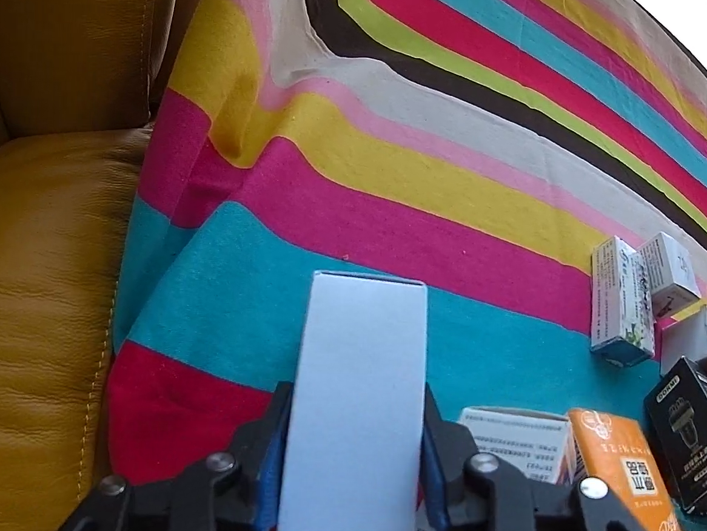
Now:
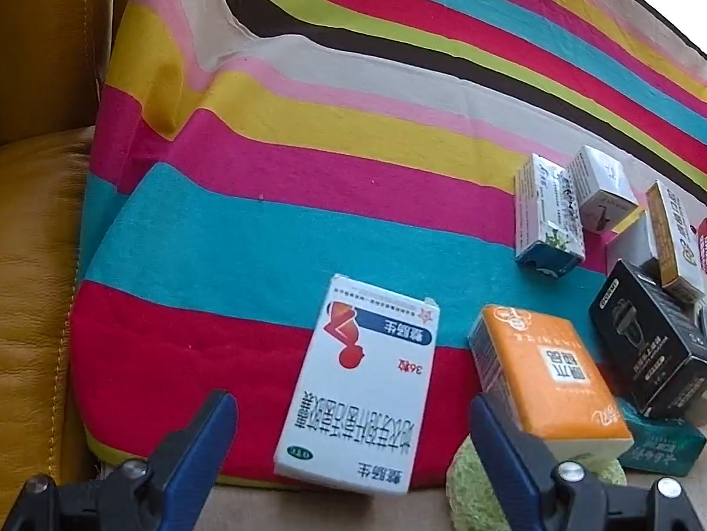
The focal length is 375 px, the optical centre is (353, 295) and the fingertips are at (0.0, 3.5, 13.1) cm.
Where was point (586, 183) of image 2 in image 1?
[660, 273]
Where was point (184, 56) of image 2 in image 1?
[262, 68]
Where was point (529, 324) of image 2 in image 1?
[610, 432]
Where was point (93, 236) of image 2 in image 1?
[138, 279]
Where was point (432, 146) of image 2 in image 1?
[518, 214]
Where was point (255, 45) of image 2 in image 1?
[333, 65]
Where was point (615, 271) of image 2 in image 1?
[677, 368]
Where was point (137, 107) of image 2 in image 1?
[206, 123]
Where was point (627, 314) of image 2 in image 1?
[685, 413]
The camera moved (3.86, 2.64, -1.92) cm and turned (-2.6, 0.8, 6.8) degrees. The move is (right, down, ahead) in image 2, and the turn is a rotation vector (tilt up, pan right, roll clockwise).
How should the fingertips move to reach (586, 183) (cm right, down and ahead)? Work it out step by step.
In image 1: (660, 273)
Lens distortion: too large to triangulate
Depth: about 19.6 cm
Right of the camera: about 14.8 cm
Down from the camera: about -7.1 cm
Offset = (right, down, depth) - fingertips = (14.8, -7.1, 19.6) - (0.0, 3.5, 13.1) = (14.8, -10.6, 6.5) cm
Between the fingers? no
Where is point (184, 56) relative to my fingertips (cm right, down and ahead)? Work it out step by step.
In image 1: (262, 68)
Lens distortion: too large to triangulate
Depth: about 16.8 cm
Right of the camera: about -9.8 cm
Down from the camera: about -13.8 cm
Offset = (right, down, depth) - fingertips = (-9.8, -13.8, 16.8) - (0.0, 3.5, 13.1) = (-9.8, -17.3, 3.7) cm
Between the fingers? no
